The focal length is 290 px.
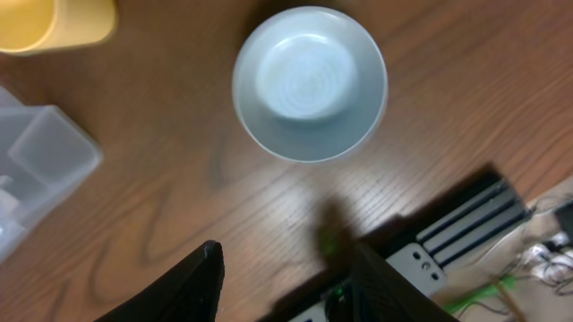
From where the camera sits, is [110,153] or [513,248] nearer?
[110,153]

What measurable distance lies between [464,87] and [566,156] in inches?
5.17

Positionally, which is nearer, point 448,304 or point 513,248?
point 513,248

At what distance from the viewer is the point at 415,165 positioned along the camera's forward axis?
0.29 meters

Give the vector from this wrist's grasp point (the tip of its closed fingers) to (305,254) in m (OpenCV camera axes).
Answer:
(0.025, 0.073, 0.237)

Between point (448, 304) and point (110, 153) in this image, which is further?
point (448, 304)

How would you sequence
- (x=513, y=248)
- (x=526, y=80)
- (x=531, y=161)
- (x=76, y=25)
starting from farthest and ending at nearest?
(x=513, y=248) > (x=531, y=161) > (x=526, y=80) > (x=76, y=25)

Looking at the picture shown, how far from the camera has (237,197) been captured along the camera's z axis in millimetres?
310

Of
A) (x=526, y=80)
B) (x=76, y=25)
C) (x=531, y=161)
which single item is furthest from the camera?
(x=531, y=161)

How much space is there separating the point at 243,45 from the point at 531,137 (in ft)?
0.94

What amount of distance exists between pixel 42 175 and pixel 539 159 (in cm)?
51.3

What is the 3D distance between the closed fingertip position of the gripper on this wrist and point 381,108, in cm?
20.0

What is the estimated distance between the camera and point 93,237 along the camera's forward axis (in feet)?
1.09

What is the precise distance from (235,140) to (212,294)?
20.5 cm

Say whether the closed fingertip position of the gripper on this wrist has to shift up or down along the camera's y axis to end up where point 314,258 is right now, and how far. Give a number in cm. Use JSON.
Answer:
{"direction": "down", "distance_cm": 7.8}

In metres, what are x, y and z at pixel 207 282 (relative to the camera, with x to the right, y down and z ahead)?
(-0.024, 0.038, 0.091)

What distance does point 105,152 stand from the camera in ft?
0.97

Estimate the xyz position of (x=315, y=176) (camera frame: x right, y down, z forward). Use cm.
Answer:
(3.3, 1.7, 30.0)

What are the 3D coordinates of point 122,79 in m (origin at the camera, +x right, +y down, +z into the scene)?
(-0.153, -0.076, 0.272)

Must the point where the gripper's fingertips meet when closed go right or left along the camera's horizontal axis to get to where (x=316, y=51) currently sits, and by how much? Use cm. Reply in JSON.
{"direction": "right", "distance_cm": 2.9}

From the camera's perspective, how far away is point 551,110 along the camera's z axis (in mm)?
271

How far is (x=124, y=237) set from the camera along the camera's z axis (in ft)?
1.09

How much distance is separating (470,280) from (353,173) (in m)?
0.20

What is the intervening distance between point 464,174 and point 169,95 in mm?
303

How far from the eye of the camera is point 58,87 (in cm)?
27.7

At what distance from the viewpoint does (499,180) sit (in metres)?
0.28

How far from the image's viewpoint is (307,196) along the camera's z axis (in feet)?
1.01
